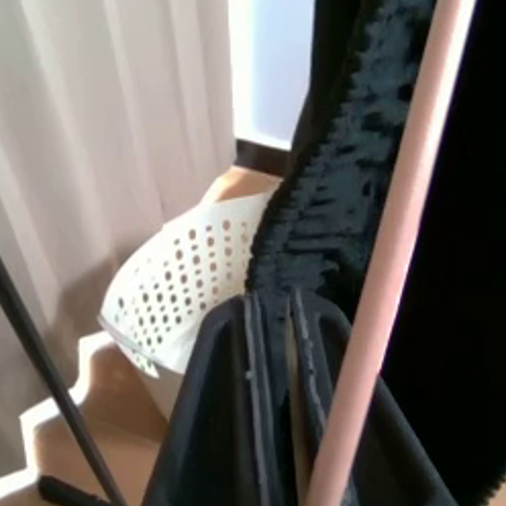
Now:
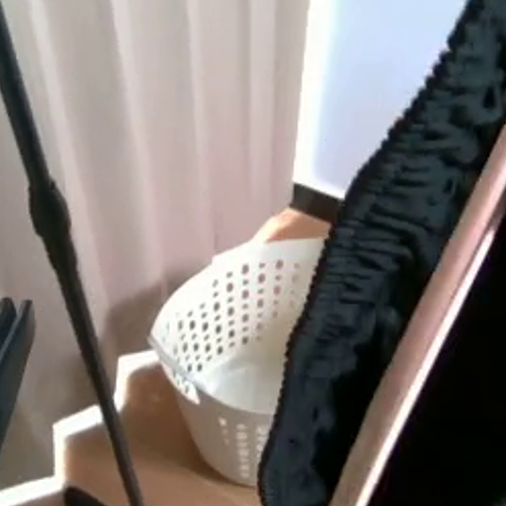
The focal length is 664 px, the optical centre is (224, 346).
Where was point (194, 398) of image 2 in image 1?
[154, 373]
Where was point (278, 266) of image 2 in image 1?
[225, 227]
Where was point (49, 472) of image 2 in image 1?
[22, 464]
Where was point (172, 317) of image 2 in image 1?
[123, 293]
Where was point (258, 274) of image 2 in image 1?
[206, 237]
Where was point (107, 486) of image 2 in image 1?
[78, 471]
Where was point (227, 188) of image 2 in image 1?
[166, 153]
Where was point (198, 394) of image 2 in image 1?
[157, 369]
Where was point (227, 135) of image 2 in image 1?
[158, 98]
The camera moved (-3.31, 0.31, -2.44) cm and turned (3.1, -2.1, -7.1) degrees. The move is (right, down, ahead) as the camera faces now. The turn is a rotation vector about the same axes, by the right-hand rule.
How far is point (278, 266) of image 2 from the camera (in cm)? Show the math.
Same point in image 1: (225, 227)
Lens distortion: small
Without the rotation = (225, 227) rotated by (-3.1, 2.1, 7.1) degrees = (262, 266)
Shift in x = 262 − 278 = -16 px
Pixels from centre = 262 − 224 = 38 px
Depth = (focal length × move right − pixels from centre × move ahead) / shift = (664 × (-3.31) − 38 × (-2.44)) / (-16) = (-2197.84 − (-92.72)) / (-16) = -2105.12 / (-16) = 131.6 cm
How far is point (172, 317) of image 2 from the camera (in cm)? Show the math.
Same point in image 1: (123, 293)
Lens distortion: small
Without the rotation = (123, 293) rotated by (-3.1, 2.1, 7.1) degrees = (153, 319)
Shift in x = 153 − 172 = -19 px
Pixels from centre = 153 − 224 = -71 px
Depth = (focal length × move right − pixels from centre × move ahead) / shift = (664 × (-3.31) − (-71) × (-2.44)) / (-19) = (-2197.84 − 173.24) / (-19) = -2371.08 / (-19) = 124.8 cm
